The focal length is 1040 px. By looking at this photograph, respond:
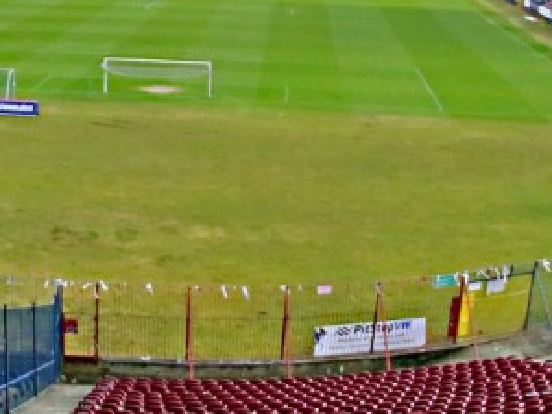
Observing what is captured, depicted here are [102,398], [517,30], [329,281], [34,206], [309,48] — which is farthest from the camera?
[517,30]

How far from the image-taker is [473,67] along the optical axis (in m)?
60.4

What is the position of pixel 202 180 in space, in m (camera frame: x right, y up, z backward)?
(-2.58, 0.95, -36.81)

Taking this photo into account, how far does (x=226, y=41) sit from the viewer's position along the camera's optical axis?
66731 mm

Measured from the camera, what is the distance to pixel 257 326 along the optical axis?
1004 inches

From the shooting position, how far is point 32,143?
1617 inches

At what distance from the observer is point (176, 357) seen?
24.0m

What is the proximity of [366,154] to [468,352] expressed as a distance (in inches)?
666

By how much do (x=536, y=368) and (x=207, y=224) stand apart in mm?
13016

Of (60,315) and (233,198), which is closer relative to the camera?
(60,315)

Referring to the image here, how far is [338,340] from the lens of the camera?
80.0 feet

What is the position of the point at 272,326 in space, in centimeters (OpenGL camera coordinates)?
(-8, -288, -2556)

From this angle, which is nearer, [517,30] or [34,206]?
[34,206]

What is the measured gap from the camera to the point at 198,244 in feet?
99.7

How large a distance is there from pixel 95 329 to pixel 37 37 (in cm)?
4490

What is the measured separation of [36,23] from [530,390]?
196ft

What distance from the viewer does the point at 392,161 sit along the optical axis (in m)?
40.0

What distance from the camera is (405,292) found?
27474 mm

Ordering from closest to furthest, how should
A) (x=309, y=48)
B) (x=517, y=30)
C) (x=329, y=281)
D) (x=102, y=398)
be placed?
(x=102, y=398), (x=329, y=281), (x=309, y=48), (x=517, y=30)

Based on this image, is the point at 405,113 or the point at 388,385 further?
the point at 405,113

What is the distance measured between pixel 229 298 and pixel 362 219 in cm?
789

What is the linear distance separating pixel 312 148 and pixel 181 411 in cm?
2476

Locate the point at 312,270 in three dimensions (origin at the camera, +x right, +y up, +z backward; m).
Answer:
(1.02, -1.74, -28.69)
